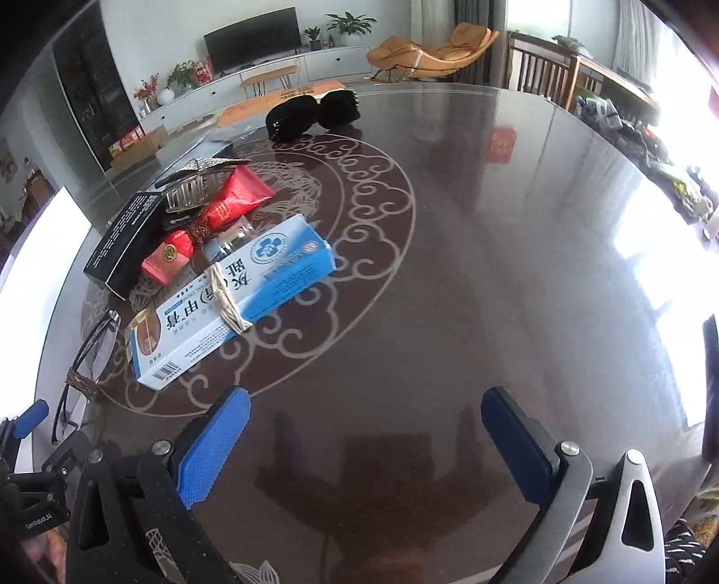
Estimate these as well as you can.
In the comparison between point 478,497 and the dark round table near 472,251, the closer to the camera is point 478,497.
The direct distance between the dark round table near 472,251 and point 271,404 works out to 146 millimetres.
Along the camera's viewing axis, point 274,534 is 91 millimetres out.
